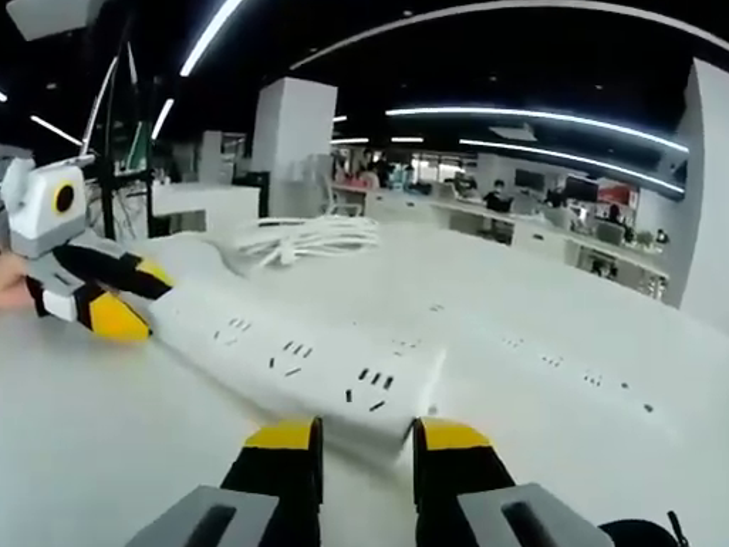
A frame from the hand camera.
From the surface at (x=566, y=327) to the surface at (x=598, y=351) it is 0.06 m.
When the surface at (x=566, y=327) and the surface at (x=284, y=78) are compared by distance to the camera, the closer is the surface at (x=566, y=327).
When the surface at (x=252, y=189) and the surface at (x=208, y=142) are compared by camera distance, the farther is the surface at (x=208, y=142).
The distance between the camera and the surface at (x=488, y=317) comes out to 0.30 m.
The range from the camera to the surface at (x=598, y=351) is 0.24 m.
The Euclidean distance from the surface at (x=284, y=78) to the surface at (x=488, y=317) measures 4.94 m.
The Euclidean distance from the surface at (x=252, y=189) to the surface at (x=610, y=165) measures 4.88 m.
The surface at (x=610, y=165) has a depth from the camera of 3.26 m.
